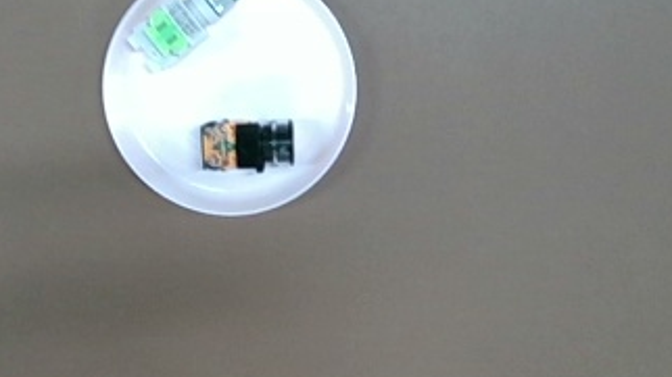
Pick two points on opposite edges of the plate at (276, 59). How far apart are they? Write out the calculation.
Real size ≈ 18.5 cm
Edges: (103, 88), (355, 88)
Size in pixels = 355 − 103 = 252 px
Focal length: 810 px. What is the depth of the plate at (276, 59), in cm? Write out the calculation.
Distance from the camera = focal length × real size ÷ size in pixels = 810 × 18.5 ÷ 252 = 59.5 cm
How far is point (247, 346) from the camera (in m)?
0.64
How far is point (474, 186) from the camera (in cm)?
60.7
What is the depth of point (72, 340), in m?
0.64
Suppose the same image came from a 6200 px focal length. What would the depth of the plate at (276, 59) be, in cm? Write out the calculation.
Distance from the camera = focal length × real size ÷ size in pixels = 6200 × 18.5 ÷ 252 = 455.2 cm
